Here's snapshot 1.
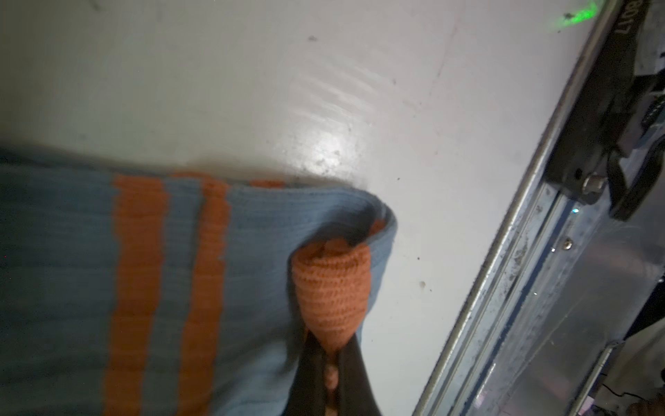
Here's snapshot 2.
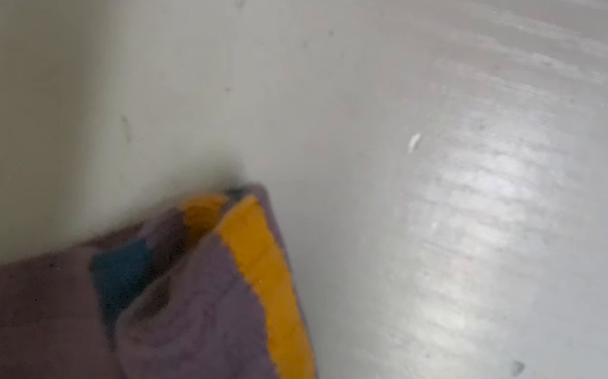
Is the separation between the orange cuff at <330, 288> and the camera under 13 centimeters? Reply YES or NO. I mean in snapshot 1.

YES.

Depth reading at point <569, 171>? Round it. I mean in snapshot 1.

Approximately 14 centimeters.

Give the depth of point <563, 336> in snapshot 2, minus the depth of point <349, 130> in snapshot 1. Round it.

3 centimeters.

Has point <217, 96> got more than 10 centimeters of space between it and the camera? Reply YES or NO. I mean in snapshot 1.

NO.

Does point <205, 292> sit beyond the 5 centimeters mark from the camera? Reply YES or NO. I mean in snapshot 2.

YES.

